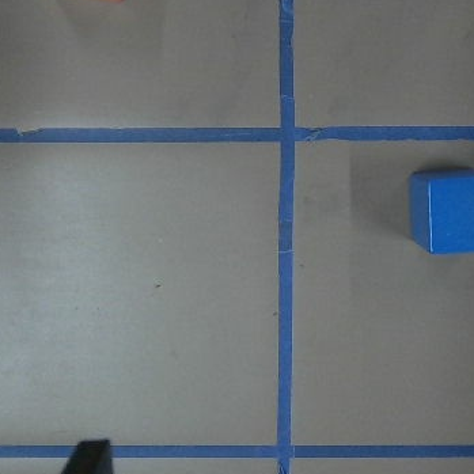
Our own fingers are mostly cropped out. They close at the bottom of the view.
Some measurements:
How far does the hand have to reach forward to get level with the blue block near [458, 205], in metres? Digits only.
0.247
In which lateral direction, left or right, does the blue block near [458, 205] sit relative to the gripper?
right
